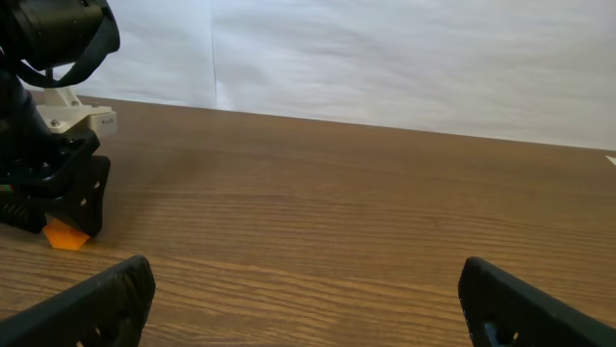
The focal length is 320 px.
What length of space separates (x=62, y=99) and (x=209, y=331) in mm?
244

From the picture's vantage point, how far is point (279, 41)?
0.558m

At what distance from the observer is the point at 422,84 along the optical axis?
0.576m

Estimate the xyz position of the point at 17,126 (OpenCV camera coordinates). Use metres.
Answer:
(-0.209, -0.036, 0.227)

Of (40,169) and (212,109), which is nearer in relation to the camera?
(40,169)

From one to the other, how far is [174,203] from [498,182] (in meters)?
0.470

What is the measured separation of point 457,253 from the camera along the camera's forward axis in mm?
354

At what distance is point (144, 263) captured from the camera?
0.097 m

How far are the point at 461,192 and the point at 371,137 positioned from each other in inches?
7.53

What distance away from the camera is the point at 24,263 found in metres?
0.296

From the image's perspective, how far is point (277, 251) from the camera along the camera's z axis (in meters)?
0.335

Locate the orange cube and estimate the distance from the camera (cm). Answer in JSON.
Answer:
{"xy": [65, 236], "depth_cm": 30.7}

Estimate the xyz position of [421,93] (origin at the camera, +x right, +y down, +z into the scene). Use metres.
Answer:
(0.213, -0.156, 0.585)

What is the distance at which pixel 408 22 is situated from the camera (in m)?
0.522

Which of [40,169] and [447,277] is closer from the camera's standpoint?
[40,169]

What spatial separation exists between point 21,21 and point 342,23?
44.0 cm

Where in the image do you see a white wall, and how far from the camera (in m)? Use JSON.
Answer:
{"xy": [404, 58], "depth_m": 0.553}

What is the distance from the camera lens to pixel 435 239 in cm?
36.9

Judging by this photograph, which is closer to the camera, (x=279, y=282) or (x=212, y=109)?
(x=279, y=282)
